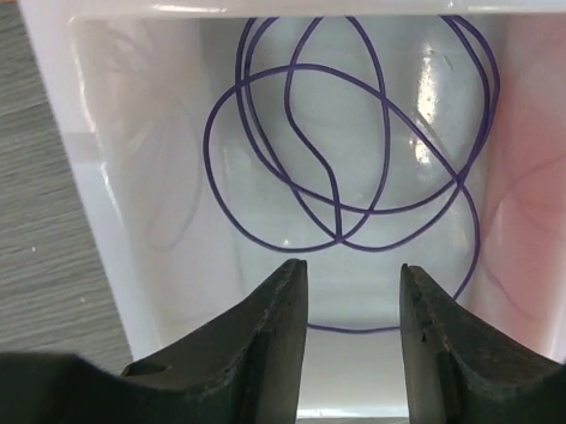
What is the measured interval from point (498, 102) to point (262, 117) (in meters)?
0.08

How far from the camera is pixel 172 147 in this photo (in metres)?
0.15

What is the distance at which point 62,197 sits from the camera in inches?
8.52

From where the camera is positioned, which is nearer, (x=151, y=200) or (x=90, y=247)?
(x=151, y=200)

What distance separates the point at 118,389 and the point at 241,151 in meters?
0.16

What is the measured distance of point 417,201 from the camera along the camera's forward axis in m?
0.20

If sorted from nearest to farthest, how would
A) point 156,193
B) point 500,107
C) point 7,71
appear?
point 156,193 → point 500,107 → point 7,71

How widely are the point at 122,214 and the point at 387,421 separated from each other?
201 millimetres

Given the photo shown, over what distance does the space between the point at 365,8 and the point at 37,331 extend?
22.7 cm

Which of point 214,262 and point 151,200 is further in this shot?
point 214,262

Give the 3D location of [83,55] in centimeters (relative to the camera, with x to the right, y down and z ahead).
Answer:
(-3.7, -3.0, 10.4)

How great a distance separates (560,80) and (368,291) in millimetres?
127

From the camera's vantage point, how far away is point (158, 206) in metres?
0.14

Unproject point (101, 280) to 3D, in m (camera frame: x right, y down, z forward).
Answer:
(-0.077, 0.030, 0.237)

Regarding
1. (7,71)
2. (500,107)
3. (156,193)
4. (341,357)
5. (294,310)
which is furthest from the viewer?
(341,357)

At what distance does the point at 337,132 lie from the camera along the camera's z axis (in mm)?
186

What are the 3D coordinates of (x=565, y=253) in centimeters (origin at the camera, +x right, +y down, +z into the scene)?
(6.8, 1.0, 11.6)

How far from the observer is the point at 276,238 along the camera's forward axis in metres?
0.21

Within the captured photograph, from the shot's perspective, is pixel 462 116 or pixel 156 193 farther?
pixel 462 116

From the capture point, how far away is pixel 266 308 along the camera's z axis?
10.6 centimetres

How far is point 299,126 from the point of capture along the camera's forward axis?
7.34 inches

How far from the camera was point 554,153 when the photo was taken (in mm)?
118

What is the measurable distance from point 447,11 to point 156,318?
0.10 meters
